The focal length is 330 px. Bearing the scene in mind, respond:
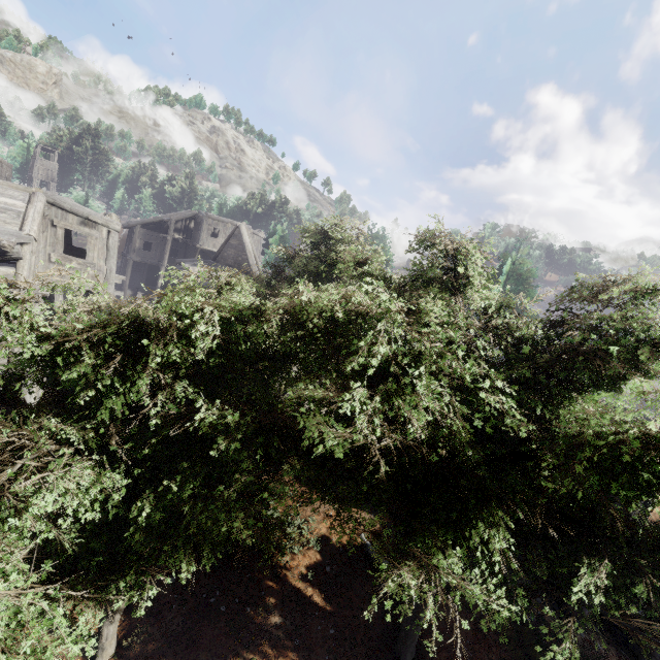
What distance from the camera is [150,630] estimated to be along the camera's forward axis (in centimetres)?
684

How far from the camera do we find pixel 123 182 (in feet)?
252

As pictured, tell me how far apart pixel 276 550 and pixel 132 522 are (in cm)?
604

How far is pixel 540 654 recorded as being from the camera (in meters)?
7.58

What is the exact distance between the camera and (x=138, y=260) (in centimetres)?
3244

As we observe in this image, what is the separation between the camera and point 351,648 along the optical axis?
6.85 metres

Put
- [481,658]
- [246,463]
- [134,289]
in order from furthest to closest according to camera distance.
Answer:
[134,289], [481,658], [246,463]

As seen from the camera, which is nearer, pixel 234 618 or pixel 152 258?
pixel 234 618

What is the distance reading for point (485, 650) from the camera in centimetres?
728

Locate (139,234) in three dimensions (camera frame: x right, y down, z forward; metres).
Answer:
(-18.44, -9.25, 31.98)

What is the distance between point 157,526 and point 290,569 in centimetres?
570

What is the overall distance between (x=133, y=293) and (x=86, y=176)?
54507 millimetres

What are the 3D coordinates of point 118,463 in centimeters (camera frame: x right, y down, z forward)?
(-280, 176, 436)

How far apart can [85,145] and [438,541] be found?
90.0 meters

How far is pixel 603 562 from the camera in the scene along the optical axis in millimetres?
4535

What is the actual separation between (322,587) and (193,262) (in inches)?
881

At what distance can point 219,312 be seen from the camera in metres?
4.26

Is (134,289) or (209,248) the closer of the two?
(209,248)

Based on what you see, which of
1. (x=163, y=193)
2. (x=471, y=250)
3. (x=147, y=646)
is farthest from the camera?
(x=163, y=193)

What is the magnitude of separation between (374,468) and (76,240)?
63.2 metres

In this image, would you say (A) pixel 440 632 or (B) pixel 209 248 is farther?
(B) pixel 209 248

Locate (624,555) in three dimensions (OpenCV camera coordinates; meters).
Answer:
(4.22, 3.23, 4.73)

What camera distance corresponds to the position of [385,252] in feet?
121
